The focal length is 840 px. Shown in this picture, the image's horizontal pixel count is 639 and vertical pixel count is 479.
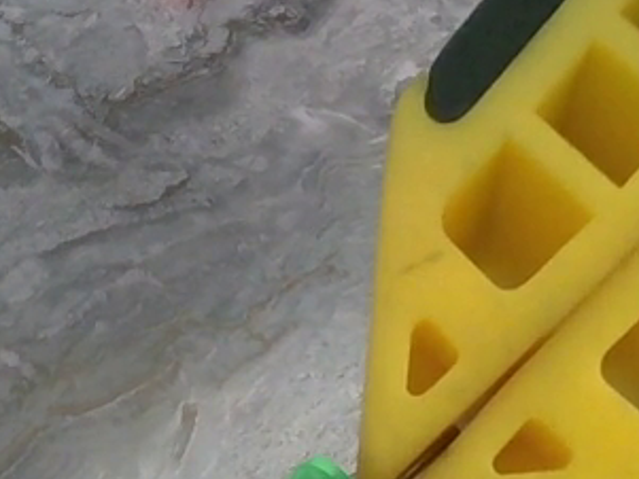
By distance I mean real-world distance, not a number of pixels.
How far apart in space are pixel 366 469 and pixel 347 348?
271mm

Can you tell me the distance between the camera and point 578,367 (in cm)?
7.0

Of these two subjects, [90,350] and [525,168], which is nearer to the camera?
[525,168]

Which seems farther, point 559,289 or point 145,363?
point 145,363

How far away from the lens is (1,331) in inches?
12.45

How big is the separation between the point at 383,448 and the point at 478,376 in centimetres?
1.1

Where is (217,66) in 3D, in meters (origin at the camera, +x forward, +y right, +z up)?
(0.449, -0.053, 0.090)

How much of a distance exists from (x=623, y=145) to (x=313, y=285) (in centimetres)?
29.0

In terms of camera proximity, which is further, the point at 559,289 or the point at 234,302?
the point at 234,302

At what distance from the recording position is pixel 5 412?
0.29 meters

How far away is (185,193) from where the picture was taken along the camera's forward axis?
384mm

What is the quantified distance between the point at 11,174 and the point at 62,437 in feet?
0.43

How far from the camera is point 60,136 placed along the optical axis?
0.39 metres

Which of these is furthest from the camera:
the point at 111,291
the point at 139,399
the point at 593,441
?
the point at 111,291

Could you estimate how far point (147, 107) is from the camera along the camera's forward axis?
1.366 ft

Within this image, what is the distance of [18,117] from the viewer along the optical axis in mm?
393

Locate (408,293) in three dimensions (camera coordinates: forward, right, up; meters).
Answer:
(0.075, 0.008, -0.005)

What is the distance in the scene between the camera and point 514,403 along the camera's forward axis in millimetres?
71

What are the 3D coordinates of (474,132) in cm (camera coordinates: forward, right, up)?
(7.6, 1.4, 0.9)

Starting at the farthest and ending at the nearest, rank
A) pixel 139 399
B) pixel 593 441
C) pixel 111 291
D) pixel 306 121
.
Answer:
pixel 306 121 → pixel 111 291 → pixel 139 399 → pixel 593 441

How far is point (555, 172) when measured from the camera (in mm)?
73

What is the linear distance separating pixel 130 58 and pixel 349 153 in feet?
0.40

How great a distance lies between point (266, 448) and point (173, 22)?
0.26 m
